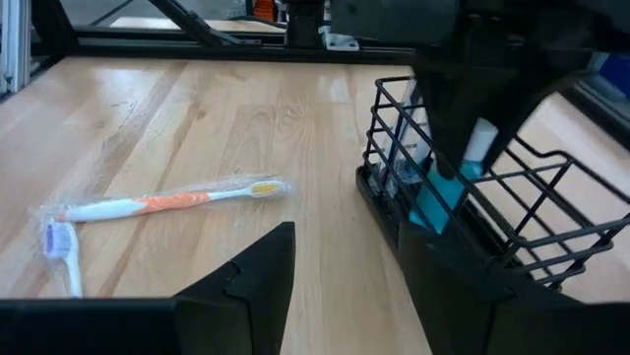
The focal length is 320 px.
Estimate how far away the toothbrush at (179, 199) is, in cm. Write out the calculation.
Actual size ≈ 18.7 cm
Edges: (56, 217), (288, 184)
Apparent size = √((288 - 56)² + (217 - 184)²) = 234 px
Depth = focal length × actual size / apparent size = 320 × 18.7 / 234 = 25.6 cm
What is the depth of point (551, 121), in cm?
39.2
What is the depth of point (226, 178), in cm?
29.4
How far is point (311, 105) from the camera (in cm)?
39.8
